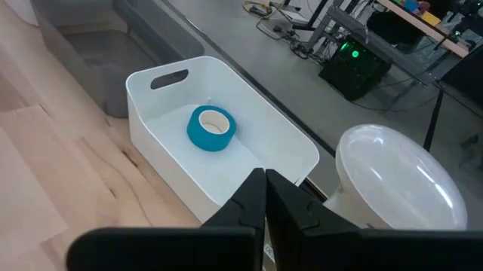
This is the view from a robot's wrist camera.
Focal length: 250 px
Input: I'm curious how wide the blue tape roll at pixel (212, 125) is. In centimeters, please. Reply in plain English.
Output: My estimate is 5.9 cm.
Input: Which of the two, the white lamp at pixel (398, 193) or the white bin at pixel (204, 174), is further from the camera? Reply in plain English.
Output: Probably the white bin.
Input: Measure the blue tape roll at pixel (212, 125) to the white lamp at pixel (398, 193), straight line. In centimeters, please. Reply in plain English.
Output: Close to 23.3 cm.
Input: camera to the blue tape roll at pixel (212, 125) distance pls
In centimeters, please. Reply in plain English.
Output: Looks like 33.2 cm.
